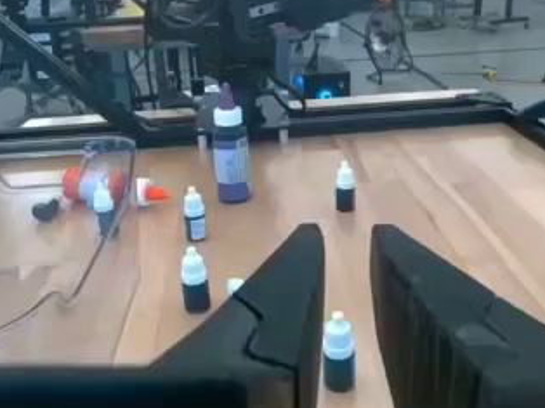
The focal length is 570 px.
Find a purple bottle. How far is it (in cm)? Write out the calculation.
Pixel: (229, 134)
Edges: (226, 84), (233, 201)
Apparent size = √((233 − 226)² + (201 − 84)²) = 117 px
True size ≈ 12.0 cm
Depth = focal length × true size ÷ apparent size = 570 × 12.0 ÷ 117 = 58.5 cm
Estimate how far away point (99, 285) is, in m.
0.444
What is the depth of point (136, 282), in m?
0.449
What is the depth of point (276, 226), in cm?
53.0
